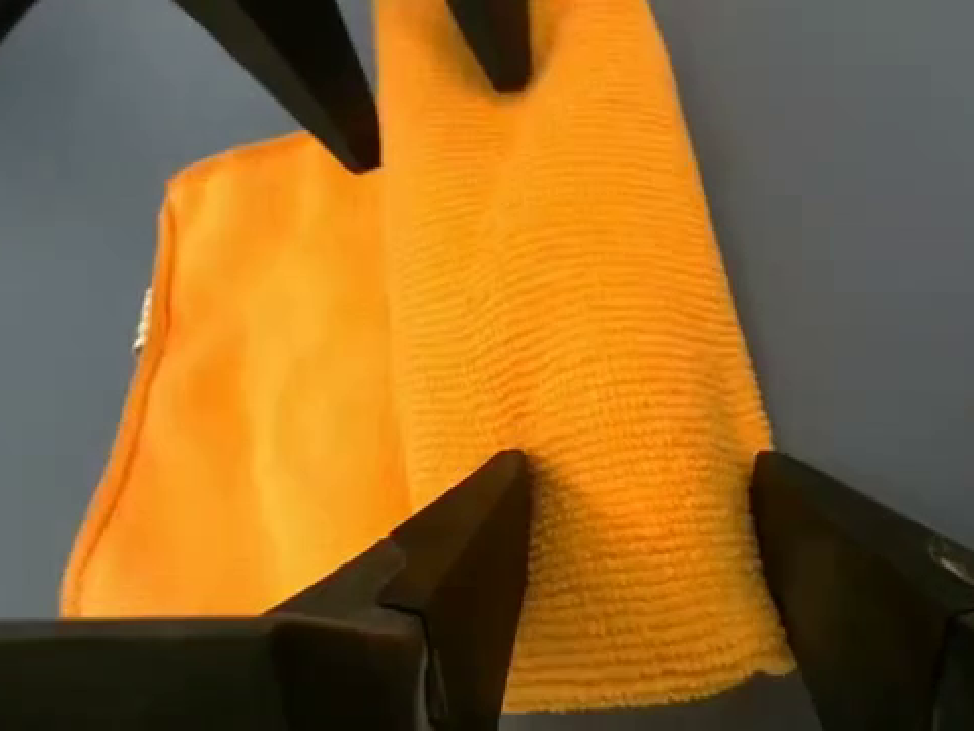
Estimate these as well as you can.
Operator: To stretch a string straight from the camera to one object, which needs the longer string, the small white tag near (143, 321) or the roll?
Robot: the small white tag
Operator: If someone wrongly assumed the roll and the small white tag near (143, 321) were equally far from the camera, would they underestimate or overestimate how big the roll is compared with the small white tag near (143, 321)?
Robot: overestimate
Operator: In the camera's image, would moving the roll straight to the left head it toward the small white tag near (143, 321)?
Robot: yes
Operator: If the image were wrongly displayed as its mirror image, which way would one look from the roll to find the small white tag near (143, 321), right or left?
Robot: right
